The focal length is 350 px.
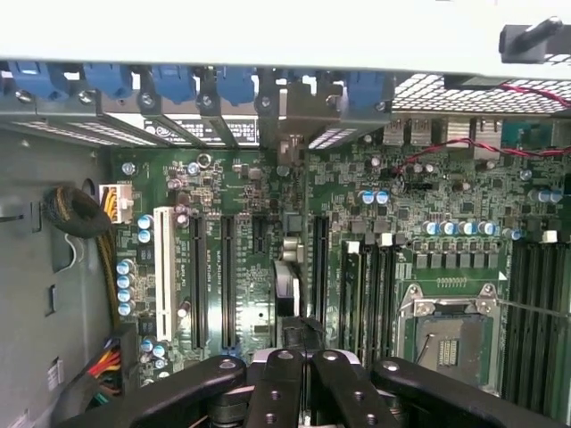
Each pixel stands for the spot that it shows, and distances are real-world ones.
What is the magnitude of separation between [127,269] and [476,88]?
212mm

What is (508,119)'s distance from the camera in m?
0.208

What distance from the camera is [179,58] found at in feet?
0.261

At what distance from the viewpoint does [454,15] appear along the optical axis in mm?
83

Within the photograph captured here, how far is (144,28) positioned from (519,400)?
1.071 ft

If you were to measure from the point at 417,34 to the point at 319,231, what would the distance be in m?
0.160

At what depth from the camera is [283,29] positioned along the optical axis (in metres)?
0.080

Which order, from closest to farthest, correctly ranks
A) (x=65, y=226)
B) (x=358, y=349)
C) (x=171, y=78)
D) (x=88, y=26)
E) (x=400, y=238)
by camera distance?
(x=88, y=26) < (x=171, y=78) < (x=65, y=226) < (x=400, y=238) < (x=358, y=349)

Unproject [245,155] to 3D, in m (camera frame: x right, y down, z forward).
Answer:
(-0.026, -0.041, 0.230)

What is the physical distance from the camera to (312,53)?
81 mm

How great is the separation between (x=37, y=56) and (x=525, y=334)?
0.316 metres

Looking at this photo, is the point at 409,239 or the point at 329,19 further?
the point at 409,239

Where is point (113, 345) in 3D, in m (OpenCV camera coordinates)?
(-0.104, 0.077, 0.211)

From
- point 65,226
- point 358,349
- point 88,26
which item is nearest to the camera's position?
point 88,26

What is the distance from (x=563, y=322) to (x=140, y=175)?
1.041 feet

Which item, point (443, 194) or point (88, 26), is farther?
point (443, 194)

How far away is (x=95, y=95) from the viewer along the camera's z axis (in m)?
0.118

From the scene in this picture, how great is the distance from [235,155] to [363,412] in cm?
18.4

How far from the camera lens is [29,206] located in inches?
6.19

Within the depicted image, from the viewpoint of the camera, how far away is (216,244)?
9.23 inches

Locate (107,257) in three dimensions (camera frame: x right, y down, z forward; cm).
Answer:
(-11.4, 2.5, 22.4)

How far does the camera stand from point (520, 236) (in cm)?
24.6

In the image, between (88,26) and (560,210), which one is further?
(560,210)
